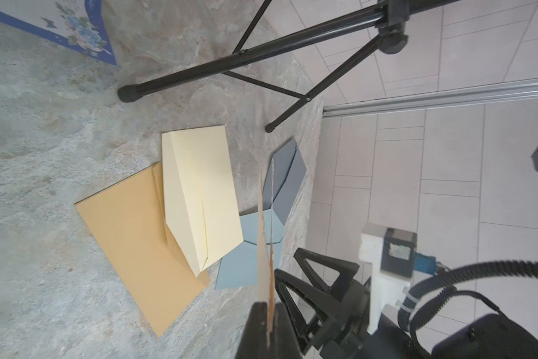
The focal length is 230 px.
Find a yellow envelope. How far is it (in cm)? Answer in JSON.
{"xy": [122, 213], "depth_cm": 29.3}
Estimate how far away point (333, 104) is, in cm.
81.2
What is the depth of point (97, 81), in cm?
26.4
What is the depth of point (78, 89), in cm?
24.9
